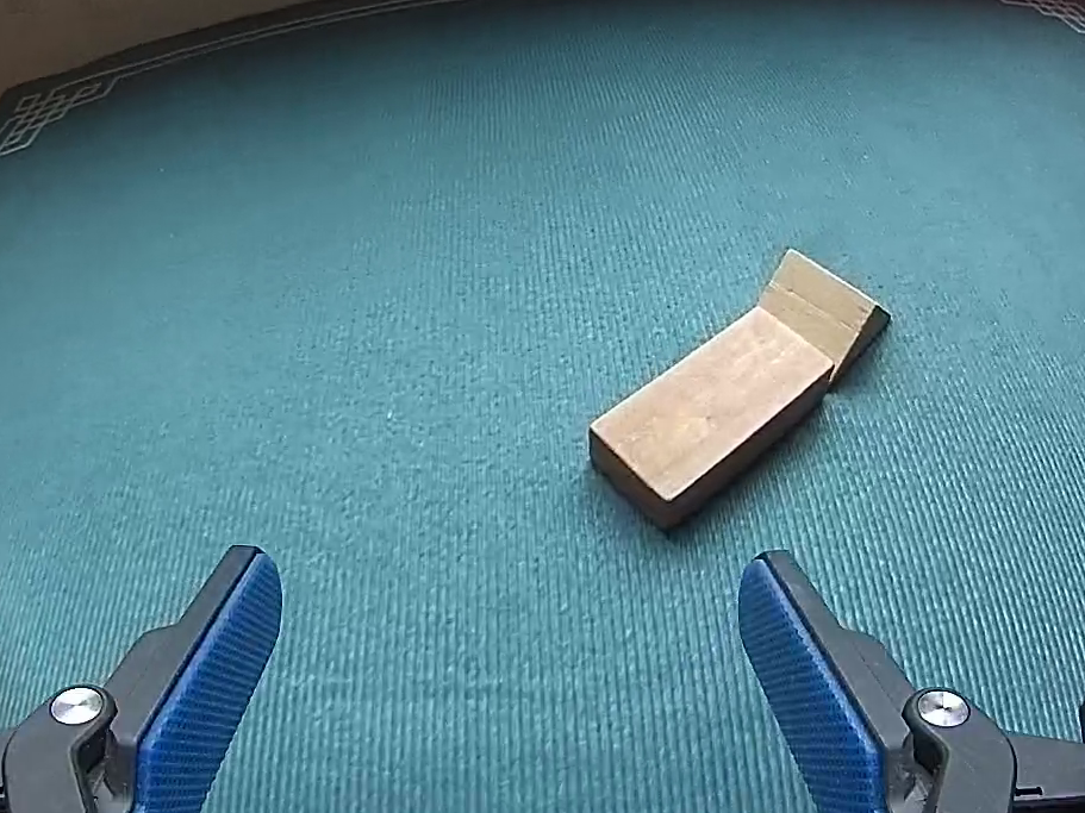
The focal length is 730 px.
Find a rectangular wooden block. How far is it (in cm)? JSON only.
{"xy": [715, 419], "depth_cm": 16.4}
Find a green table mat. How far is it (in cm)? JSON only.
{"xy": [459, 218], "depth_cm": 24.5}
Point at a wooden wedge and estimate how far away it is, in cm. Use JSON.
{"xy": [825, 299], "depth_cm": 18.3}
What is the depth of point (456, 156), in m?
0.270
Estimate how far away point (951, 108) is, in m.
0.266
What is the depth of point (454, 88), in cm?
30.4
